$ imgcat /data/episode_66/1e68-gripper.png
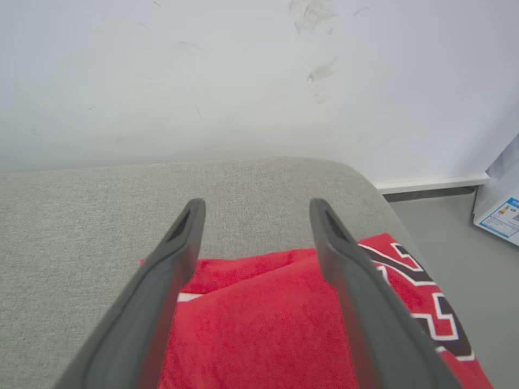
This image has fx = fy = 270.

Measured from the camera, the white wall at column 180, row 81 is 41.0 centimetres away.
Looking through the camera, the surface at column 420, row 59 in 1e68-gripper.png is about 45.7 centimetres away.
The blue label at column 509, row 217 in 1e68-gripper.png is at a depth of 62.5 centimetres.
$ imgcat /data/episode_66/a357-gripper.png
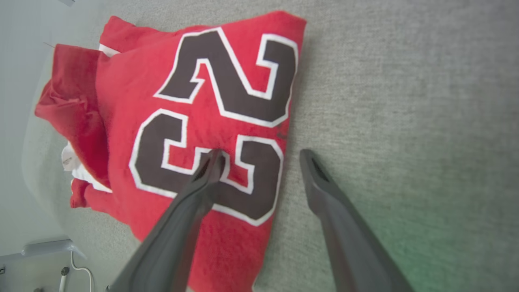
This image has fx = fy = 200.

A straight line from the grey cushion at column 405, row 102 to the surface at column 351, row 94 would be 2.2 centimetres long.
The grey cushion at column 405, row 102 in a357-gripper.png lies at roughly 8.5 centimetres from the camera.
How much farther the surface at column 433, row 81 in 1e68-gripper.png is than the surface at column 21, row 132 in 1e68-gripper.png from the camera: 7.7 centimetres.
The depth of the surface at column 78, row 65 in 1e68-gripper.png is 36.6 centimetres.
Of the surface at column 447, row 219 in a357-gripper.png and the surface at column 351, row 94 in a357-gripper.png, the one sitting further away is the surface at column 351, row 94 in a357-gripper.png.
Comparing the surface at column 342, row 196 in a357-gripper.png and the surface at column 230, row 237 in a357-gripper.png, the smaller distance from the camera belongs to the surface at column 342, row 196 in a357-gripper.png.
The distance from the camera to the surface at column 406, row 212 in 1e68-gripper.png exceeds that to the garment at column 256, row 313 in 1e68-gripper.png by 56.8 centimetres.
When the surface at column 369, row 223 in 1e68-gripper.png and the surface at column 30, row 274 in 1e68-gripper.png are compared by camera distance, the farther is the surface at column 369, row 223 in 1e68-gripper.png.
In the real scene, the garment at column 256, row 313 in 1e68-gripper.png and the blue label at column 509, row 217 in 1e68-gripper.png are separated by 75.9 centimetres, point to point.
